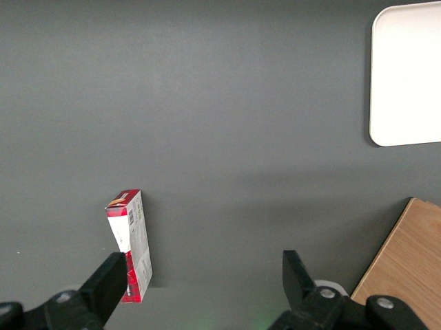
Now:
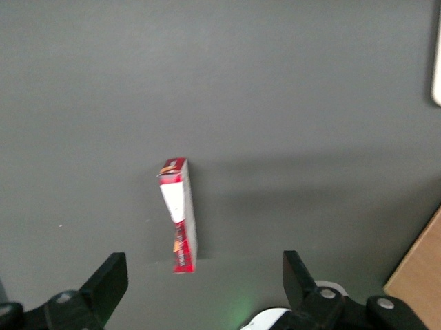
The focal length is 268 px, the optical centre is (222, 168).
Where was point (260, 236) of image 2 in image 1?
[214, 266]
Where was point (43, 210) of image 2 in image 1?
[1, 237]
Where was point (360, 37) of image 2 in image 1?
[300, 82]
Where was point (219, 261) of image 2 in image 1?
[174, 290]
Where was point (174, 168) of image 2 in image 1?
[123, 200]
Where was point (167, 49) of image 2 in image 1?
[121, 89]
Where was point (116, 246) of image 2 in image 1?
[72, 274]
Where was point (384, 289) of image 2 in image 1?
hidden
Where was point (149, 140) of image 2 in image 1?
[106, 172]
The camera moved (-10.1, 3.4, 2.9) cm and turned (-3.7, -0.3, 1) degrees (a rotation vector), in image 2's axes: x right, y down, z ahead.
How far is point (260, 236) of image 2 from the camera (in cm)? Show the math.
Same point in image 1: (214, 266)
Lens distortion: small
Without the rotation = (214, 266) rotated by (3.7, 0.3, -1) degrees = (217, 247)
Parallax in x = 217 − 260 = -43 px
Pixels from centre = 217 − 222 = -5 px
Depth = (focal length × move right − pixels from centre × move ahead) / parallax = (268 × (-10.1) − (-5) × 2.9) / (-43) = (-2706.8 − (-14.5)) / (-43) = -2692.3 / (-43) = 62.6 cm
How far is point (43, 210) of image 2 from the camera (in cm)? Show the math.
Same point in image 1: (1, 237)
Lens distortion: small
Without the rotation = (1, 237) rotated by (3.7, 0.3, -1) degrees = (8, 222)
Parallax in x = 8 − 43 = -35 px
Pixels from centre = 8 − 222 = -214 px
Depth = (focal length × move right − pixels from centre × move ahead) / parallax = (268 × (-10.1) − (-214) × 2.9) / (-35) = (-2706.8 − (-620.6)) / (-35) = -2086.2 / (-35) = 59.6 cm
